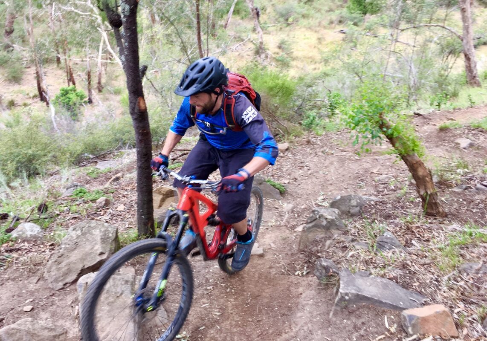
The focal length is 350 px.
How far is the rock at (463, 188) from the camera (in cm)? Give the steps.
Edges: (452, 190), (470, 185)
Actual size ~ 23.2 cm
Size in the image = sqrt((470 - 452)**2 + (190 - 185)**2) = 19 px
Distance = focal length * actual size / size in the image = 350 * 23.2 / 19 = 427.4 cm
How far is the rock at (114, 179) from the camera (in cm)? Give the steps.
Edges: (105, 185), (123, 174)
Actual size ~ 37.1 cm
Size in the image = sqrt((123 - 105)**2 + (185 - 174)**2) = 21 px
Distance = focal length * actual size / size in the image = 350 * 37.1 / 21 = 618.3 cm
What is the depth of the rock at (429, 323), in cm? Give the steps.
Edges: (401, 322), (454, 322)
Actual size ~ 34.9 cm
Size in the image = 454 - 401 = 53 px
Distance = focal length * actual size / size in the image = 350 * 34.9 / 53 = 230.5 cm
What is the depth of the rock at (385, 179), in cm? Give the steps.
Edges: (375, 180), (393, 177)
Actual size ~ 29.1 cm
Size in the image = sqrt((393 - 375)**2 + (180 - 177)**2) = 18 px
Distance = focal length * actual size / size in the image = 350 * 29.1 / 18 = 565.8 cm
